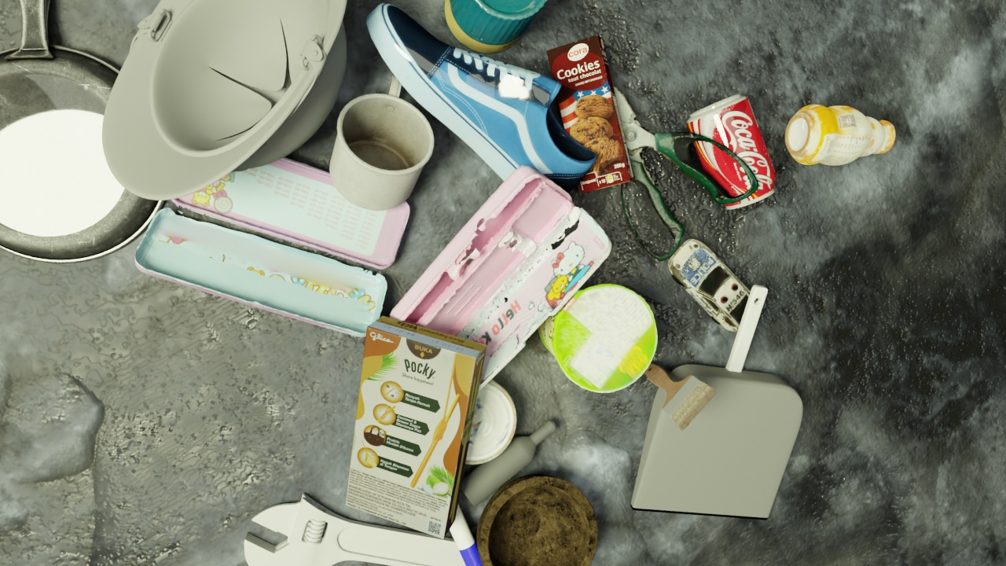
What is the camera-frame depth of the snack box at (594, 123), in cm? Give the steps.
Edges: (573, 42), (607, 187)
Actual size across the view ≈ 14.6 cm
Size in the image = √((607 − 573)² + (187 − 42)²) = 149 px
Focal length ≈ 720 px
Depth = focal length × actual size ÷ size in the image = 720 × 14.6 ÷ 149 = 70.6 cm
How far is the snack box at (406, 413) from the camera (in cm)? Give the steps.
Edges: (427, 330), (392, 522)
Actual size across the view ≈ 17.8 cm
Size in the image = √((427 − 392)² + (522 − 330)²) = 195 px
Depth = focal length × actual size ÷ size in the image = 720 × 17.8 ÷ 195 = 65.7 cm
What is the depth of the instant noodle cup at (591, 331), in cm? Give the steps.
Edges: (560, 368), (649, 305)
Actual size across the view ≈ 10.5 cm
Size in the image = √((649 − 560)² + (368 − 305)²) = 109 px
Depth = focal length × actual size ÷ size in the image = 720 × 10.5 ÷ 109 = 69.4 cm
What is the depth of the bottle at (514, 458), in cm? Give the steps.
Edges: (465, 497), (553, 422)
Actual size across the view ≈ 11.7 cm
Size in the image = √((553 − 465)² + (497 − 422)²) = 116 px
Depth = focal length × actual size ÷ size in the image = 720 × 11.7 ÷ 116 = 72.6 cm
